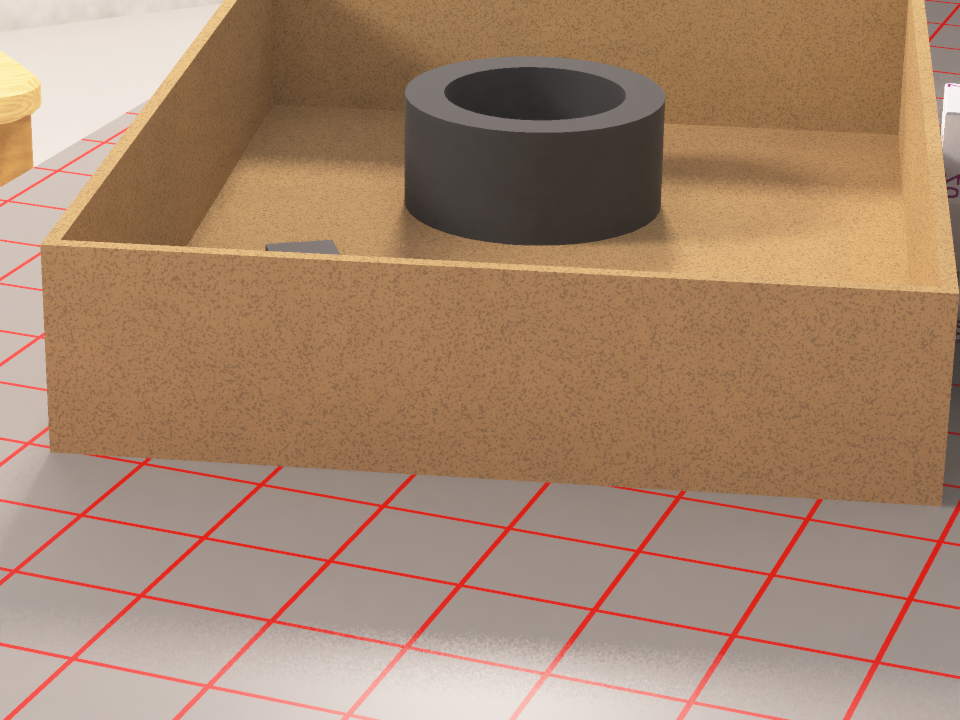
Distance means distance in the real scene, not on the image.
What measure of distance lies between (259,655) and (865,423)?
0.731 ft

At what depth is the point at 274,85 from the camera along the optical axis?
4.357ft

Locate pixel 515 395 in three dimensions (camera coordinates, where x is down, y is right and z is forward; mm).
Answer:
(12, 12, 943)

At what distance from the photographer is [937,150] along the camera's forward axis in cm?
104.9

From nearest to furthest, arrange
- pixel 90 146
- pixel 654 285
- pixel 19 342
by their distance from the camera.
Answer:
pixel 654 285
pixel 19 342
pixel 90 146

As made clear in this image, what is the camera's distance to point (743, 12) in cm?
129.0

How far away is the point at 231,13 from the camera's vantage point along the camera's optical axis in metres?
1.22

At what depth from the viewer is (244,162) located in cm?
125.2

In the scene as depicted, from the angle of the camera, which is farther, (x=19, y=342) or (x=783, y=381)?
(x=19, y=342)

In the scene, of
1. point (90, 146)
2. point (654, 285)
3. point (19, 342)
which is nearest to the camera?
point (654, 285)

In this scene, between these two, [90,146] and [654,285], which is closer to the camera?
[654,285]

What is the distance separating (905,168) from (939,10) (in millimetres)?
325

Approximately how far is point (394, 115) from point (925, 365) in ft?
1.48

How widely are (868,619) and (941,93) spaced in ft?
1.84

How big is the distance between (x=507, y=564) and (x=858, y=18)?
474 mm

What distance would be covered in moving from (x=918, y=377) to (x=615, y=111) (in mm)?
280

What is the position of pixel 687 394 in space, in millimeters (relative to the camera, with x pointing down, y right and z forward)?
(11, 68, 936)

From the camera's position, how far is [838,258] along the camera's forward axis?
115.0 cm

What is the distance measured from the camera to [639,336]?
930 millimetres

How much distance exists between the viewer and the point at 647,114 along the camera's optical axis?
1165mm

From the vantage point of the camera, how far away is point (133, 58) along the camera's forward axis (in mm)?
4026

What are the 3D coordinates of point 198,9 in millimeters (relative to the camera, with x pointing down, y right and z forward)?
(-524, -421, 4271)
